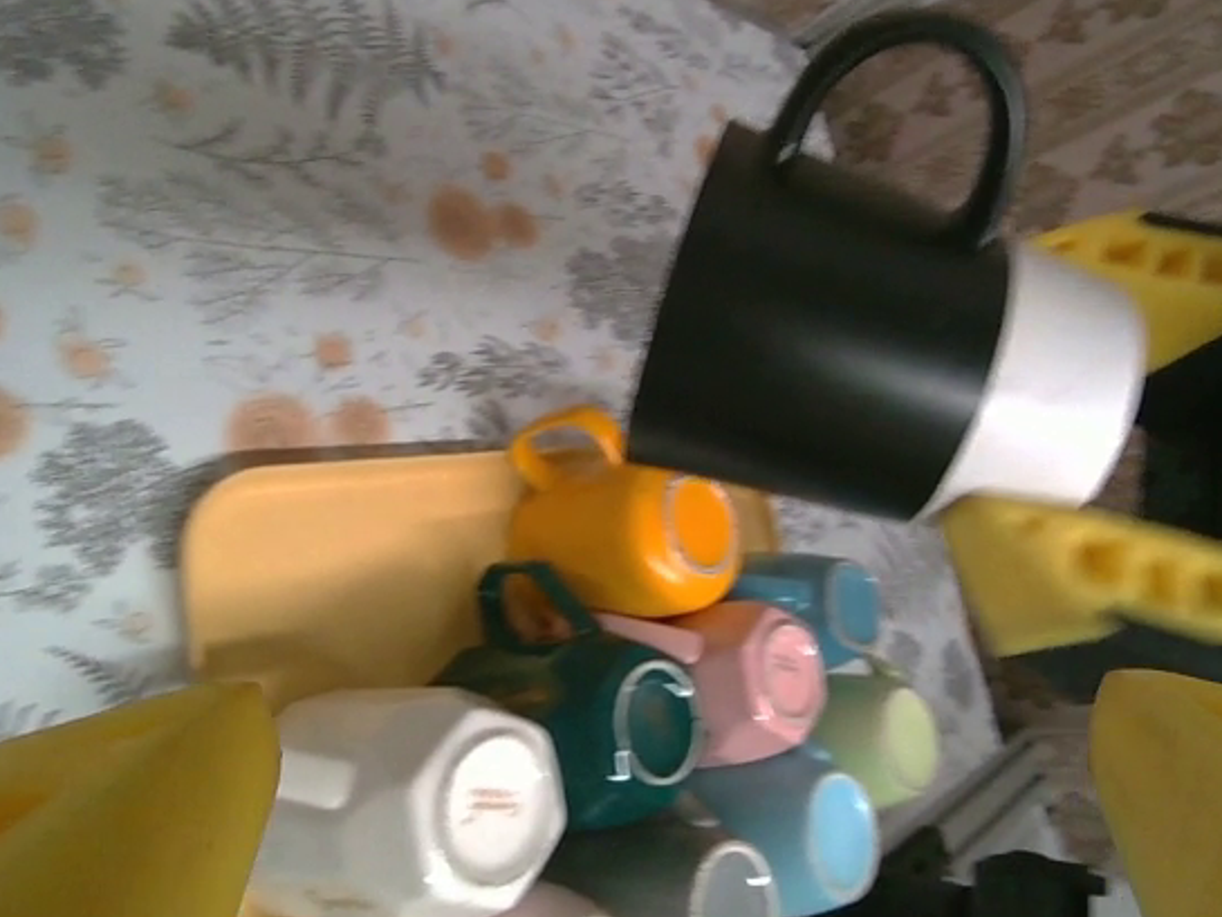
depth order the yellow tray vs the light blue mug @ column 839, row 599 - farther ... the light blue mug
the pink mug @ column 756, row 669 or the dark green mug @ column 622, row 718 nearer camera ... the dark green mug
